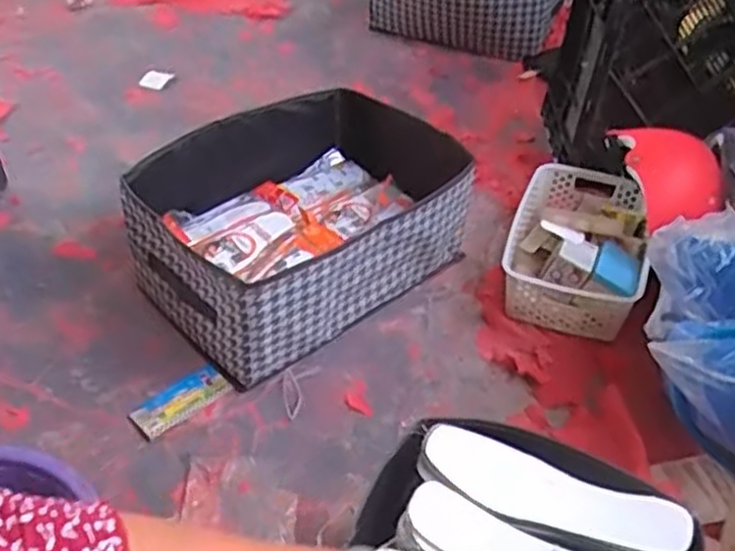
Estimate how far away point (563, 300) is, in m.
1.077
